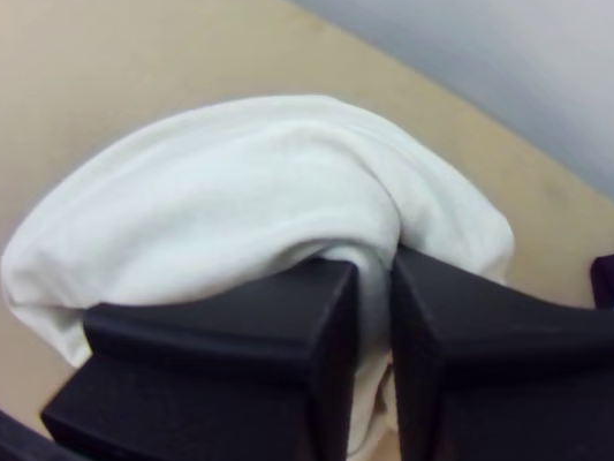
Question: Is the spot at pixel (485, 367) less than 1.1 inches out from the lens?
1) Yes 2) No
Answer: 2

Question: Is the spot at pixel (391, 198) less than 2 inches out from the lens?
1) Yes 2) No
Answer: 2

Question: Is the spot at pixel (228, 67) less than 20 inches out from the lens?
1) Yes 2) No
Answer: 1

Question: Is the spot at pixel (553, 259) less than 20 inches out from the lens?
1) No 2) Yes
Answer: 2

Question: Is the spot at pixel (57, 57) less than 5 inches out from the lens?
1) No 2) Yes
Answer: 1

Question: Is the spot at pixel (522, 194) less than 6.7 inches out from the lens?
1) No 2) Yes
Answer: 1

